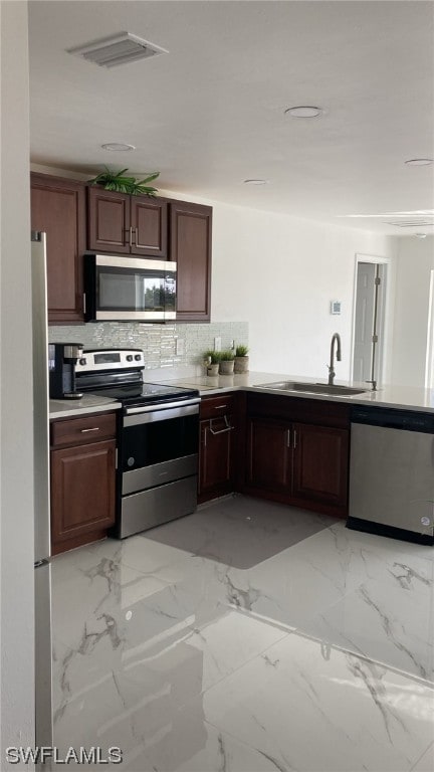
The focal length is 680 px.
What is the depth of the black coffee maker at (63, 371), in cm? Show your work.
Opposite edges: (65, 343), (65, 399)
Actual size ≈ 33.0 cm
Size in pixels = 399 - 343 = 56 px
Distance = focal length * actual size / size in pixels = 680 * 33.0 / 56 = 400.7 cm
